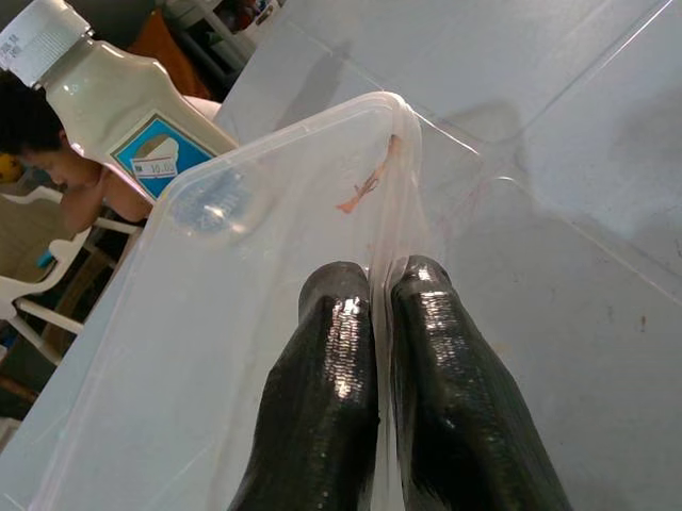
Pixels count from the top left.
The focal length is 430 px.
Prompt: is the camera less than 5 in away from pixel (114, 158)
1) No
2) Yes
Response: 1)

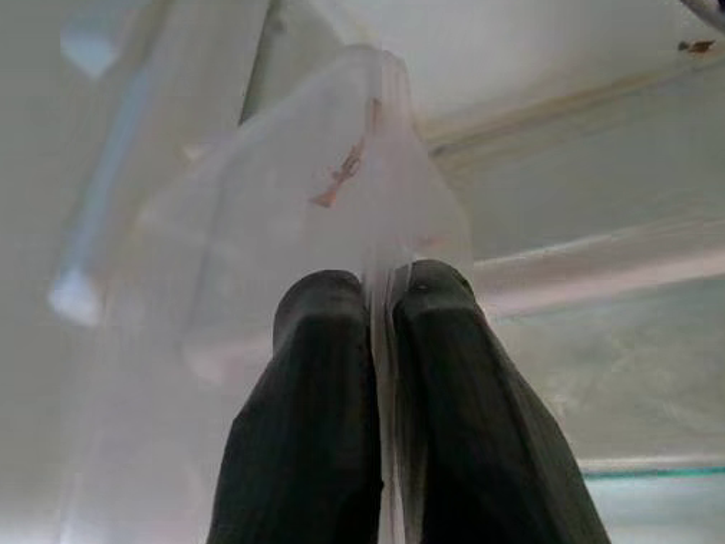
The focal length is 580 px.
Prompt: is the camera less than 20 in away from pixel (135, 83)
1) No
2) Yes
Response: 2)

